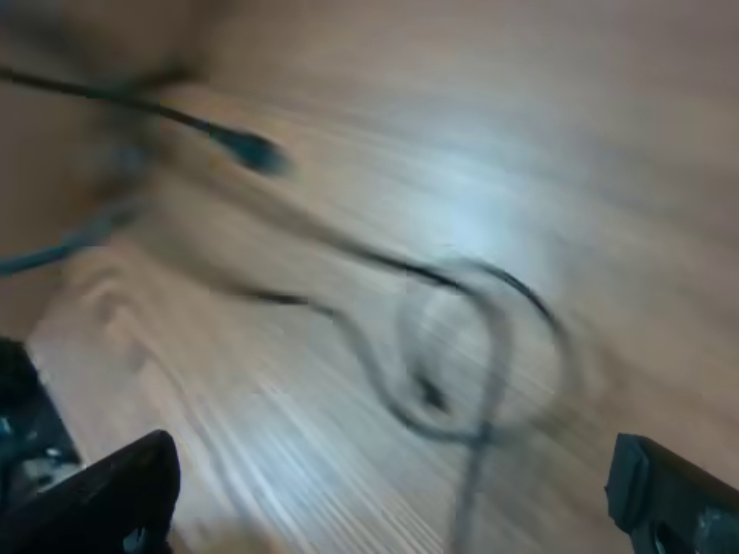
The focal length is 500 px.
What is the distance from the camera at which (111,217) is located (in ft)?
2.65

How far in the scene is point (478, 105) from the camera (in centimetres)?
44.9

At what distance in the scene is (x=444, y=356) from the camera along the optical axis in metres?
0.41

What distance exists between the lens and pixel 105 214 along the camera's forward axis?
82.1cm

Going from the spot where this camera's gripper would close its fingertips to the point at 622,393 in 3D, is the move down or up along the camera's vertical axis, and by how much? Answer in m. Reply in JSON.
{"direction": "down", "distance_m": 0.043}

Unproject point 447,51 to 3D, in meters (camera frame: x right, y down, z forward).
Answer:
(0.078, -0.223, 0.487)

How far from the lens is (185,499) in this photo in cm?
54.4

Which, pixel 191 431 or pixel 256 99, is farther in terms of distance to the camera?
pixel 256 99

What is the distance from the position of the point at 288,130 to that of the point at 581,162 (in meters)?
0.35

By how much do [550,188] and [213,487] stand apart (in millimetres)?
440

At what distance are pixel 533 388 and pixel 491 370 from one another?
35 millimetres

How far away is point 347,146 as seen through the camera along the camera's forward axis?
0.54 metres

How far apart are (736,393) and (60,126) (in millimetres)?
890

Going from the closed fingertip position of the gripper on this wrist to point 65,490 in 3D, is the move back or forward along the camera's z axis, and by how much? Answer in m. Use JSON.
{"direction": "back", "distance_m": 0.024}

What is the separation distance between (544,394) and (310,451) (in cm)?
22.4

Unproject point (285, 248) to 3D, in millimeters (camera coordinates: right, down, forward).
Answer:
(-90, -31, 551)

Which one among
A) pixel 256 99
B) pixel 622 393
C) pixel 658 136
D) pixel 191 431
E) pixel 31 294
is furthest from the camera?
pixel 31 294

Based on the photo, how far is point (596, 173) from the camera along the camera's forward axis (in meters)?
0.37

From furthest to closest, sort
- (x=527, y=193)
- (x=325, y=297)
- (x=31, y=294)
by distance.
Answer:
(x=31, y=294) > (x=325, y=297) > (x=527, y=193)

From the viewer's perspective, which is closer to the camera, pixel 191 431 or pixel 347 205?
pixel 347 205

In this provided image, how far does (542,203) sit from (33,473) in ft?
8.54

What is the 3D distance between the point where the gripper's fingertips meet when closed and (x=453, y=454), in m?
0.31

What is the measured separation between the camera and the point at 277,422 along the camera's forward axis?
49.4 centimetres

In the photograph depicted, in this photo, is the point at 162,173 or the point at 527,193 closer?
the point at 527,193

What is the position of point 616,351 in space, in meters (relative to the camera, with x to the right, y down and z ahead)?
(0.169, 0.051, 0.330)

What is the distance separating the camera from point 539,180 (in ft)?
1.29

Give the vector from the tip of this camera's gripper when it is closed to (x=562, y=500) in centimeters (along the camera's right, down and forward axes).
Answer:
(12.4, 11.6, 23.2)
